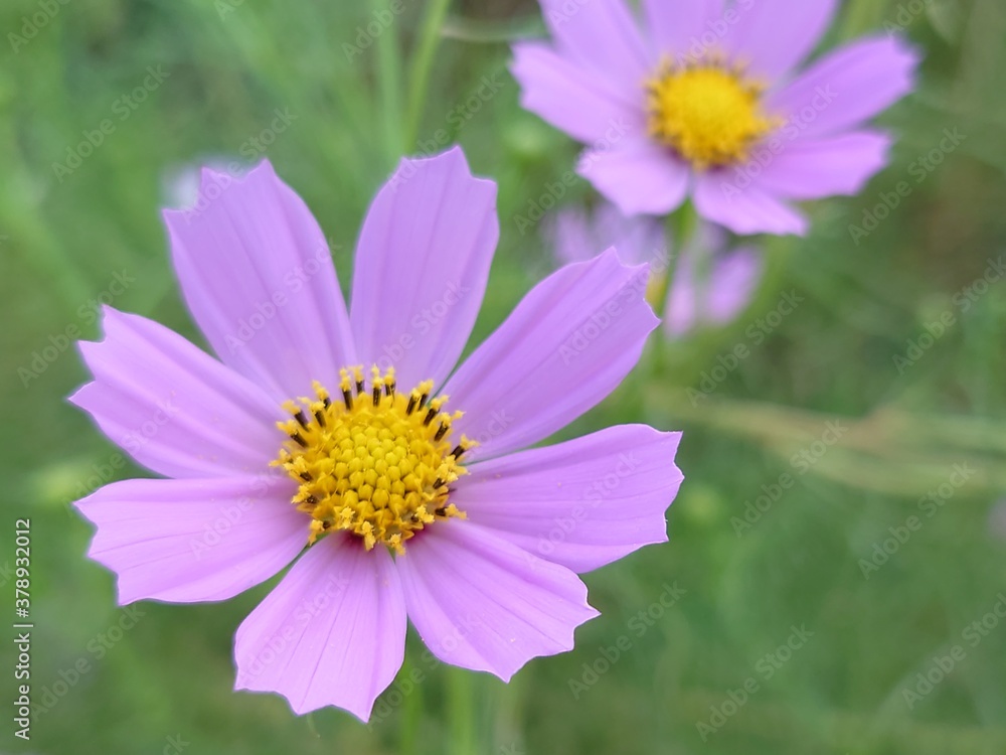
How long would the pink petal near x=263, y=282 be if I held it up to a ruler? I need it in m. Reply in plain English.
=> Probably 0.025 m.
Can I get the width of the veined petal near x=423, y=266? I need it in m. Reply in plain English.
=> I'd put it at 0.014 m.
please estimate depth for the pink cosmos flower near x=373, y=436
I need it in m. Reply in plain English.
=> 0.135 m.
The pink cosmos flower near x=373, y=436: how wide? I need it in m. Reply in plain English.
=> I'd say 0.060 m.
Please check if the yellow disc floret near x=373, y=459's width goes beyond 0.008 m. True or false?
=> true
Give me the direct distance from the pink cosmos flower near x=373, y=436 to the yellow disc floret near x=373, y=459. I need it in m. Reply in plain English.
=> It comes to 0.003 m.
